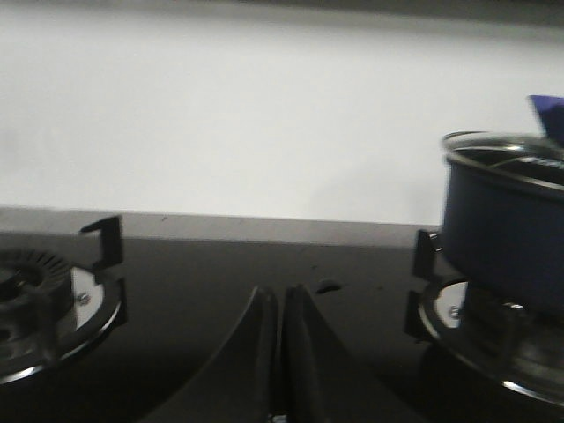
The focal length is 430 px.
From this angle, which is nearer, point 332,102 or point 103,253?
point 103,253

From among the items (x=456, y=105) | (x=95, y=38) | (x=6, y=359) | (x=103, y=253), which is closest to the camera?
(x=6, y=359)

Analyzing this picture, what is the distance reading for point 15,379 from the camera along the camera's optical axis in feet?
0.946

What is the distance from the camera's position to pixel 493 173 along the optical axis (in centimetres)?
28.7

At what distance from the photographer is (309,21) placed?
1.742 ft

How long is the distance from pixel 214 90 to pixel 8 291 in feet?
1.050

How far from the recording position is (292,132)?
1.873 feet

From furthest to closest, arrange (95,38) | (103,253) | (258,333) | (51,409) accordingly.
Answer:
(95,38) > (103,253) > (51,409) > (258,333)

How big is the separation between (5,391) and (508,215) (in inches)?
13.54

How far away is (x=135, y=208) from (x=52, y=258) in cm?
21.1

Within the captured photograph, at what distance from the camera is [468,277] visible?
326 millimetres

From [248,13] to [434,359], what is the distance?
421mm

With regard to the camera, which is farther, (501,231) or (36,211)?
(36,211)

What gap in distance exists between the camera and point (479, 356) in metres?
0.327

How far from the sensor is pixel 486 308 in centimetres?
34.8

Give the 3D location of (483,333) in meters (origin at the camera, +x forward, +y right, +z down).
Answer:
(0.344, 0.157, 0.109)

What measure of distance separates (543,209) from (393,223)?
0.348m

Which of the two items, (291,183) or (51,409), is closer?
(51,409)

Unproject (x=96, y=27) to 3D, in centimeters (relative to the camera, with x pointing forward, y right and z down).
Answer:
(51.9, -22.0, -19.7)

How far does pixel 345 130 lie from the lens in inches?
22.61

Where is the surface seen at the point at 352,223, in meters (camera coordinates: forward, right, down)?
(0.603, 0.098, 0.041)

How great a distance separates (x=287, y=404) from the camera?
8.1 centimetres

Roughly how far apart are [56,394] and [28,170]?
37.8 centimetres
